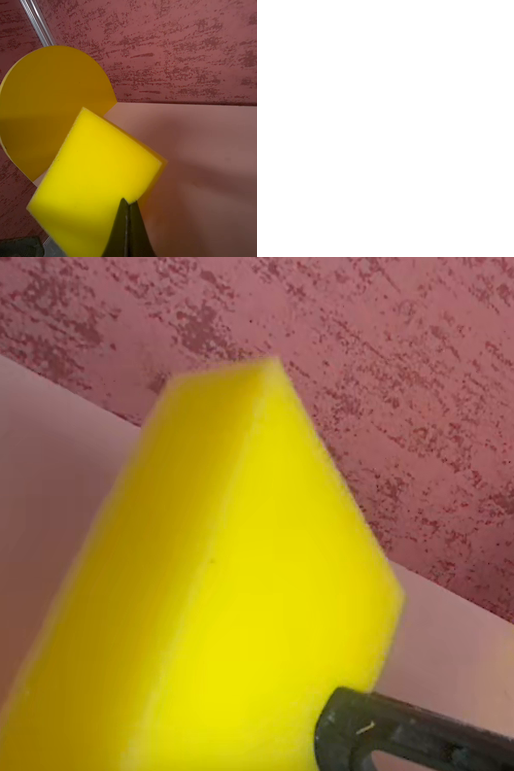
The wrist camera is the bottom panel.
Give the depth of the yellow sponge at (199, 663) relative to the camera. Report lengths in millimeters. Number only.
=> 120
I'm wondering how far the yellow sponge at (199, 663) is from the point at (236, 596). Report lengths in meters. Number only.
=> 0.015
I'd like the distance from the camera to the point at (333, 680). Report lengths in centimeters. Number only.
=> 15.7
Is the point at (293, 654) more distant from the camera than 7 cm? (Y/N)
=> Y
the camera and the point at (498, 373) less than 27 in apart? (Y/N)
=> Y
